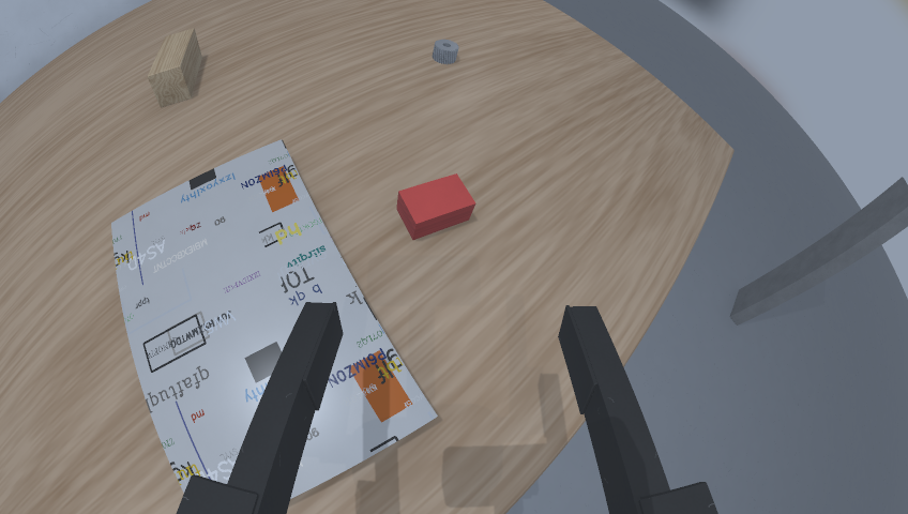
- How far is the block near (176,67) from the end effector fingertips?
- That's about 36.1 cm.
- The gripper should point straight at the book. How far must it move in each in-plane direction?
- Shift 13.1 cm left and 4.0 cm down.
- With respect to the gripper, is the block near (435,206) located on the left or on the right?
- My answer: left.
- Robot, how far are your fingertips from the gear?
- 33.9 cm from the fingertips.
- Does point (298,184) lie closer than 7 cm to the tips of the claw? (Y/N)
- N
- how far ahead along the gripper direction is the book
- It's 4.4 cm.
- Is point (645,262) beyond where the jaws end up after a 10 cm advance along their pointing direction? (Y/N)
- Y
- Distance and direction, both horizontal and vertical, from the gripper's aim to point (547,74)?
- Shift it 11.8 cm right and 7.2 cm up.
